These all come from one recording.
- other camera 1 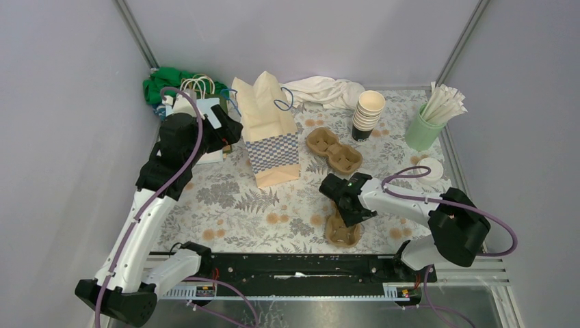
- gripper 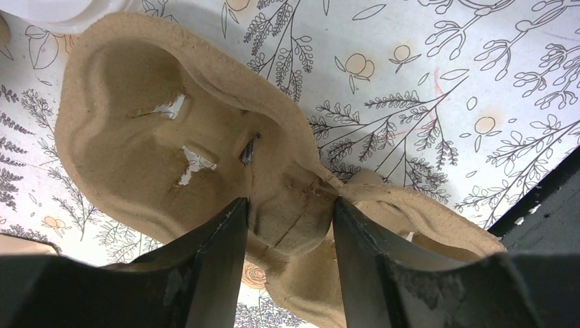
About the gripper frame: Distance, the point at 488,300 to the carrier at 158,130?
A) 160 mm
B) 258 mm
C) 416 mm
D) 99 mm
A)
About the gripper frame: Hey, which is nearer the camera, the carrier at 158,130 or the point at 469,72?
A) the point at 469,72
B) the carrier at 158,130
A)
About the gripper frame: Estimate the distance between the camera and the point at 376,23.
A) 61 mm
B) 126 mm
B)
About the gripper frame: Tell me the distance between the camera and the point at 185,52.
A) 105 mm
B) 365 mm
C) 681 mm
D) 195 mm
A)
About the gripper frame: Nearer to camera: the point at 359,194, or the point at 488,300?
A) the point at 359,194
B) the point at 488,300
B)
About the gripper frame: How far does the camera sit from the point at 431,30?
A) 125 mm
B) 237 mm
A)
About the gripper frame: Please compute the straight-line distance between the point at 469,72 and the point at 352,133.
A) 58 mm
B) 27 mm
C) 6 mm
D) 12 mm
A)
